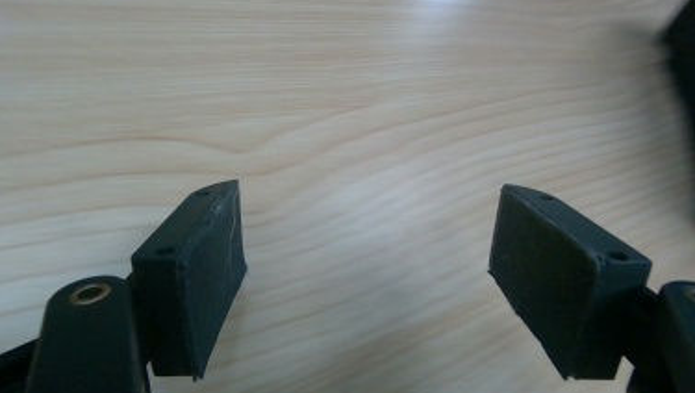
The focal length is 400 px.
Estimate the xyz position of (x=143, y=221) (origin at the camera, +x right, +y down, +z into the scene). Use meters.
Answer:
(-0.058, 0.007, 0.112)

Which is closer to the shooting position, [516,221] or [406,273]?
[516,221]

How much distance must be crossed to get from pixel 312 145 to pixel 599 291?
0.332 feet

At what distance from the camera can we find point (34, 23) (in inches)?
5.70

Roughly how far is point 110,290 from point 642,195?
8.18 inches

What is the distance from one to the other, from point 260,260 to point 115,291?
55 mm

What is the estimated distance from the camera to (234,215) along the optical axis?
88 mm

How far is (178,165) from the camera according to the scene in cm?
12.6

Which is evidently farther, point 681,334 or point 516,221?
point 516,221

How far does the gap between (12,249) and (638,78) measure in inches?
12.50

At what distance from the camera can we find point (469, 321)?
12.2 cm

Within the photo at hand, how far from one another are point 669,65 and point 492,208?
0.704 ft

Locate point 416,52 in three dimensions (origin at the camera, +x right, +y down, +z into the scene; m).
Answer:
(0.034, -0.071, 0.201)

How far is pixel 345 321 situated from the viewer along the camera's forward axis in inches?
4.41

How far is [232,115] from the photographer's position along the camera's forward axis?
144mm

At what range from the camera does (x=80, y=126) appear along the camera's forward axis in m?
0.125

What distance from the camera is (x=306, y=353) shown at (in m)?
0.104

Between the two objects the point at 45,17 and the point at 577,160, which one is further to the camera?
the point at 577,160

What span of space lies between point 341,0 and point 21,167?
0.542 ft

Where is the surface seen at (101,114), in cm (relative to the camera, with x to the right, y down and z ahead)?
(-8.2, -2.7, 13.0)

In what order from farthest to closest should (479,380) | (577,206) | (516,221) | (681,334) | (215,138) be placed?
(577,206) > (215,138) > (479,380) > (516,221) > (681,334)

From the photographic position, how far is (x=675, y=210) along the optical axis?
183 millimetres

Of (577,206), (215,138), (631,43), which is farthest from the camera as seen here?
(631,43)
